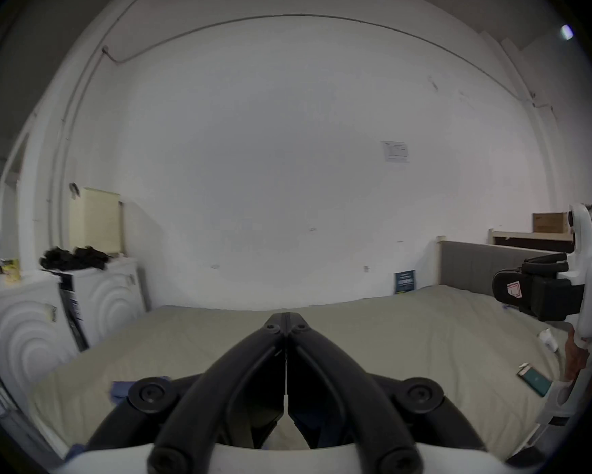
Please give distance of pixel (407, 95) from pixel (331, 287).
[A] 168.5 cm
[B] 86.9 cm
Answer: A
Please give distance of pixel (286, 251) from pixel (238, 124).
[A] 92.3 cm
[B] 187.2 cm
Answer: A
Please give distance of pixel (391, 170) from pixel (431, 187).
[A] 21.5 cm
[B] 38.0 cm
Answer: B
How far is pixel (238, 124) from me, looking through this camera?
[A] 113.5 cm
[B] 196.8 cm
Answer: A
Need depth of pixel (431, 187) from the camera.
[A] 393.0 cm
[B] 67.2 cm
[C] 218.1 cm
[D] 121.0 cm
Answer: D
